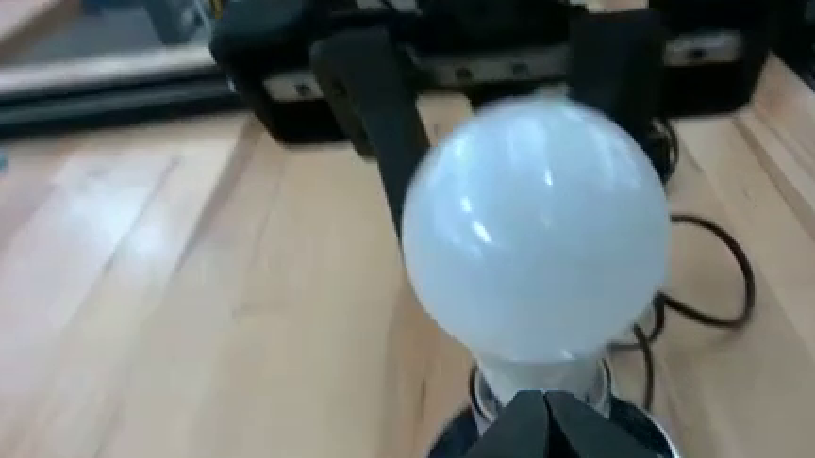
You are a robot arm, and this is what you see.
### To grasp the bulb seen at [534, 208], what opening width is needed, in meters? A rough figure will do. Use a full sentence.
The bulb seen at [534, 208] measures 0.06 meters across.

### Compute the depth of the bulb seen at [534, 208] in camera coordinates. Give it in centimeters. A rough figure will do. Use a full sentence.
The estimated depth of the bulb seen at [534, 208] from the camera is 12 centimeters.

